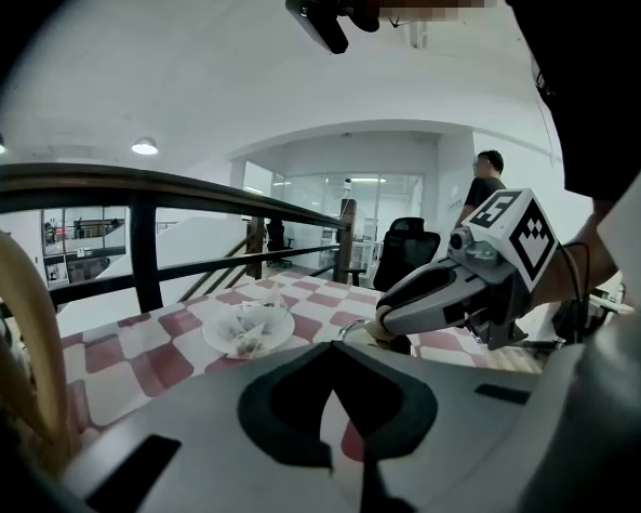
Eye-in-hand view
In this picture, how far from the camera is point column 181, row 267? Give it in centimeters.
35.9 cm

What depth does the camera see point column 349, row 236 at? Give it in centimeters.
174.4 cm

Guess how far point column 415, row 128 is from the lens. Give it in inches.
52.9 in

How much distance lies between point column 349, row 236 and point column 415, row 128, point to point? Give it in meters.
1.430 m

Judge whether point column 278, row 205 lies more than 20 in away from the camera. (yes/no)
yes

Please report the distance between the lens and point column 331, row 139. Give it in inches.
123.8 in

